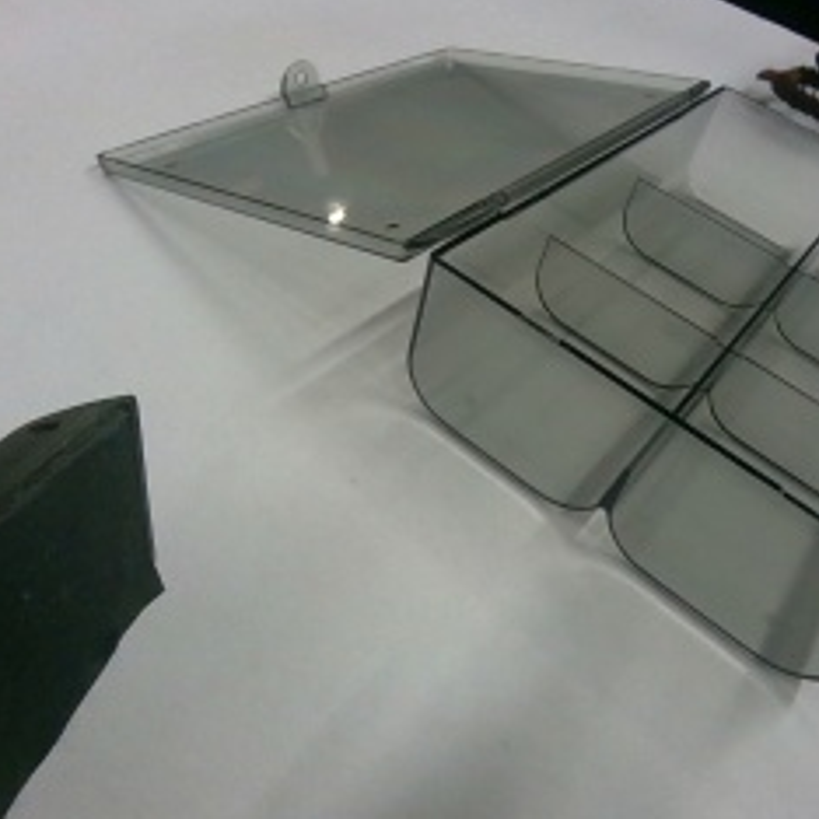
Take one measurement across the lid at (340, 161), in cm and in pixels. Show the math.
True span ~ 15.6 cm
Endpoints: (139, 180), (638, 134)
Span in pixels = sqrt((638 - 139)**2 + (180 - 134)**2) = 501 px
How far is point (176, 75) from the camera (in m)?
0.286
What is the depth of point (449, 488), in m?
0.184
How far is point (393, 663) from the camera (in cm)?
15.1
